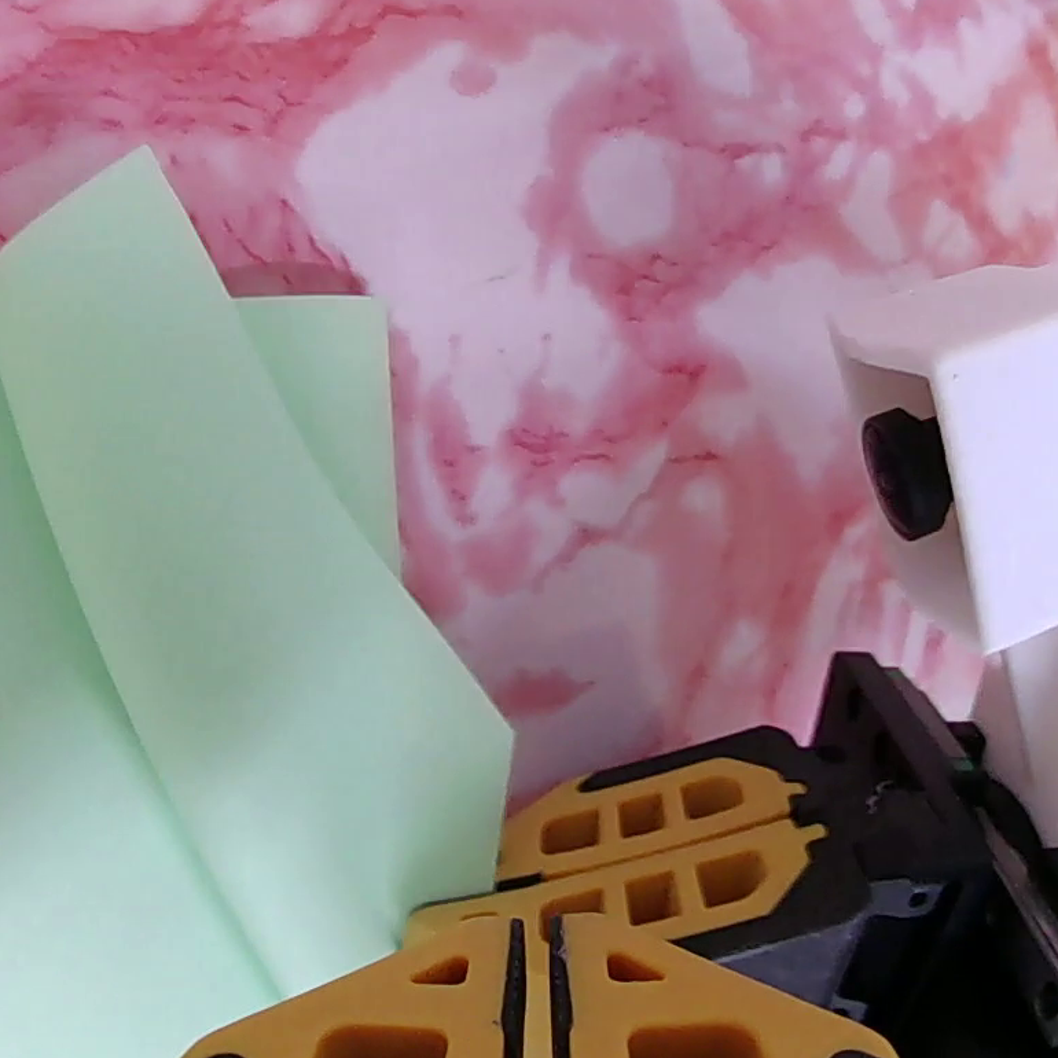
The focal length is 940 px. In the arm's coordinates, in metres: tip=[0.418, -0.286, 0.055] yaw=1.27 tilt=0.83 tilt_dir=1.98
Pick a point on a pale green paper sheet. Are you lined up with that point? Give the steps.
Pale green paper sheet: at (329, 753)
Where the gripper would land if lowered straight down: (302, 826)
Offset right in the image ~ 0.004 m
Offset up in the image ~ 0.011 m
Image right, in the arm's axes = (cos(yaw), sin(yaw)) = (cos(1.27), sin(1.27)) = (0.296, 0.955)
Image up, in the arm's axes = (-sin(yaw), cos(yaw)) = (-0.955, 0.296)
Move = offset right * image right + offset up * image up = 0.004 * (0.296, 0.955) + 0.011 * (-0.955, 0.296) = (-0.009, 0.007) m
Goal = tip + move = (0.418, -0.286) + (-0.009, 0.007) = (0.409, -0.279) m
Distance to move = sqrt((-0.009)**2 + 0.007**2) = 0.011 m
Lined up (within 0.02 m)? 0.011 < 0.02, so yes
